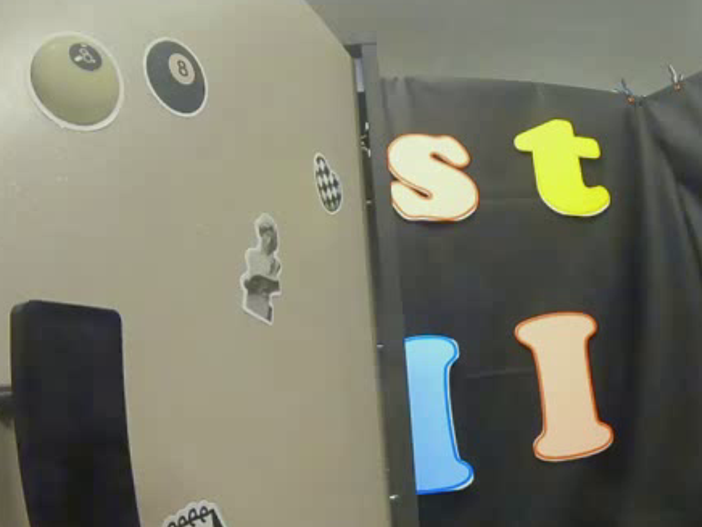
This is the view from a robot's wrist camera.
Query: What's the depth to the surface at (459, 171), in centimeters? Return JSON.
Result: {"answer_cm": 97.2}
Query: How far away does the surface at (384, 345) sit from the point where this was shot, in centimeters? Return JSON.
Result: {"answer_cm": 38.7}
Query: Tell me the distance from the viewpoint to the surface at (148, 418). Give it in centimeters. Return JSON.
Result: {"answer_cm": 16.2}
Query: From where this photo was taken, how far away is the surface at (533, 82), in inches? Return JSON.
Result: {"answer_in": 43.0}
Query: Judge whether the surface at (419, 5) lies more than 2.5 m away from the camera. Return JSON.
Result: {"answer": false}
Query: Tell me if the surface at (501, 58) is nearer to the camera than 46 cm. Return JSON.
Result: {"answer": false}
